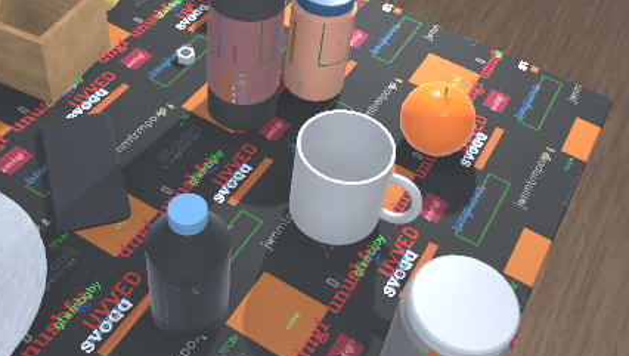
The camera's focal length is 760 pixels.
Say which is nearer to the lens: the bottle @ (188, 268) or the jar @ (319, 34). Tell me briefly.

The bottle, it seems.

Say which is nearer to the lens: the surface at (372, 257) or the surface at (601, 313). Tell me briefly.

The surface at (372, 257), it seems.

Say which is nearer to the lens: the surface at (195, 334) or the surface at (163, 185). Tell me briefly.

The surface at (195, 334), it seems.

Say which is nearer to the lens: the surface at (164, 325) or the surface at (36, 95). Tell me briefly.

The surface at (164, 325), it seems.

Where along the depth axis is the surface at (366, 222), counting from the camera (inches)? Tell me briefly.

Approximately 28.6 inches.

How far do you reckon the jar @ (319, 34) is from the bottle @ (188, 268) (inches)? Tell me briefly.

It comes to 12.0 inches.

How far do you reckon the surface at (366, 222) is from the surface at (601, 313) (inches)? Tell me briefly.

Around 48.7 inches, point to point.

